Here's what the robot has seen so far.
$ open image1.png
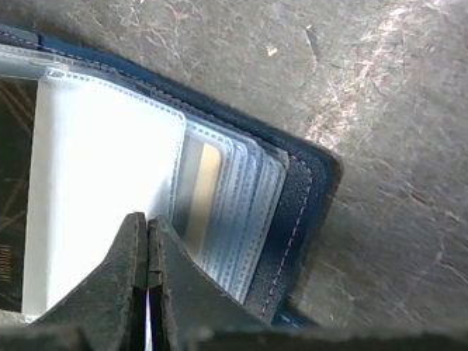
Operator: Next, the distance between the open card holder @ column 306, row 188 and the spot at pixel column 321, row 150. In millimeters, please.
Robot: 10 millimetres.
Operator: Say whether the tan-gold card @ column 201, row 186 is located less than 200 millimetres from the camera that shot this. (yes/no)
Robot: Yes.
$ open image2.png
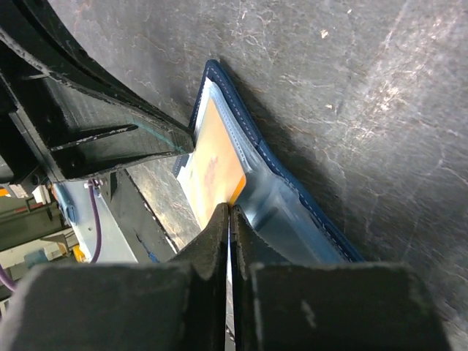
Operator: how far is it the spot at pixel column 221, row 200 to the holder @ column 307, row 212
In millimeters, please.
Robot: 56 millimetres.
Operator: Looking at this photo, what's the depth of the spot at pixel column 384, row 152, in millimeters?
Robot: 99 millimetres.
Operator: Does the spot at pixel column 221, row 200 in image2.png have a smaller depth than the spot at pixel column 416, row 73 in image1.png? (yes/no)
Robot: No.
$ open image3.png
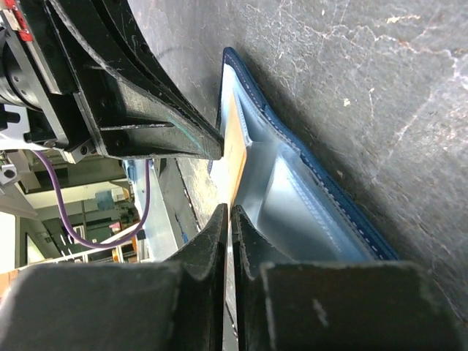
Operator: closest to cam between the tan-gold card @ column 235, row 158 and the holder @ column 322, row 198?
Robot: The holder.
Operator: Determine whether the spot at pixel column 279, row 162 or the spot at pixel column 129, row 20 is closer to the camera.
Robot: The spot at pixel column 279, row 162.
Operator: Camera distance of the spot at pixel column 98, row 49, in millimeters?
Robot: 154 millimetres.
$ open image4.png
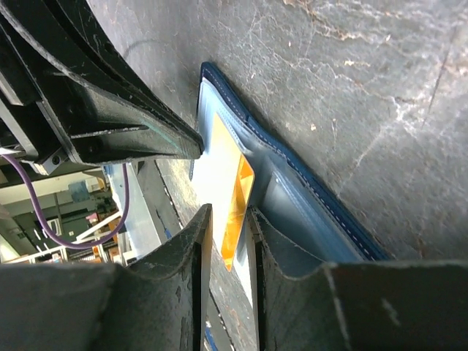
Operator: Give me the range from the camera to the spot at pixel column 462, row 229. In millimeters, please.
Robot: 75 millimetres.
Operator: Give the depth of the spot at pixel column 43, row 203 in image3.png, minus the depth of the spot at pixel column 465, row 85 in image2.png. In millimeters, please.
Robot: 5580 millimetres.
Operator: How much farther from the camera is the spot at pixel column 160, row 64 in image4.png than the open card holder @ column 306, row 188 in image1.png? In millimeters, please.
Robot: 113 millimetres.
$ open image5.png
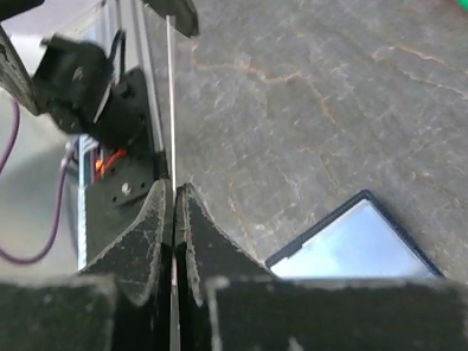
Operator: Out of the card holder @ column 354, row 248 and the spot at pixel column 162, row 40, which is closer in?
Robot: The card holder @ column 354, row 248.
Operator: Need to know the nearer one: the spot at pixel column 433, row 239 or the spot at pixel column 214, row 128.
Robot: The spot at pixel column 433, row 239.
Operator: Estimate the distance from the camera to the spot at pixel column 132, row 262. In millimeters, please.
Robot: 84 millimetres.
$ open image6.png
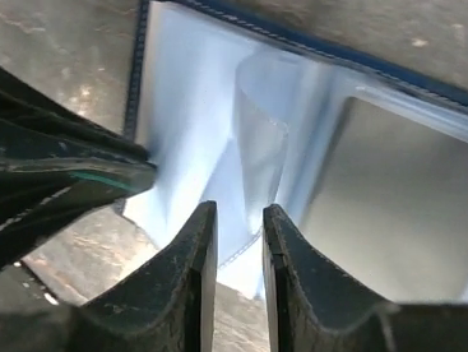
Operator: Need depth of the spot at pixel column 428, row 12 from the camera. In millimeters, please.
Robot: 136 millimetres.
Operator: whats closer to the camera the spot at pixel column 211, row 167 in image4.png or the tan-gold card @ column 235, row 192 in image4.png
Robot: The tan-gold card @ column 235, row 192 in image4.png.
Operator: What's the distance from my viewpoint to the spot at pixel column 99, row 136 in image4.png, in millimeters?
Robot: 190 millimetres.
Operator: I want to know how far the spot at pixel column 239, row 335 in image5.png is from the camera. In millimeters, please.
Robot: 33 millimetres.
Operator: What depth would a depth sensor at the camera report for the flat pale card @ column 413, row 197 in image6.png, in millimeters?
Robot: 158 millimetres.
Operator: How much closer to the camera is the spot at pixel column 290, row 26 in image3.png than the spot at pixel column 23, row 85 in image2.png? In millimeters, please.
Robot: 24 millimetres.
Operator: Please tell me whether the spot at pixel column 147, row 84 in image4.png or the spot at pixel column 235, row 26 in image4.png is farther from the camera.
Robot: The spot at pixel column 147, row 84 in image4.png.
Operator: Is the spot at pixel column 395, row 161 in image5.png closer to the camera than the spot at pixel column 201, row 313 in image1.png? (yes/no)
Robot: No.
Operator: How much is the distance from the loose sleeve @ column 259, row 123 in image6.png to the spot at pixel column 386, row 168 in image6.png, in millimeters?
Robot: 45 millimetres.
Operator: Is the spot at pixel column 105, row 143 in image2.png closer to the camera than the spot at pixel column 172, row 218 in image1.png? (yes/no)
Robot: No.
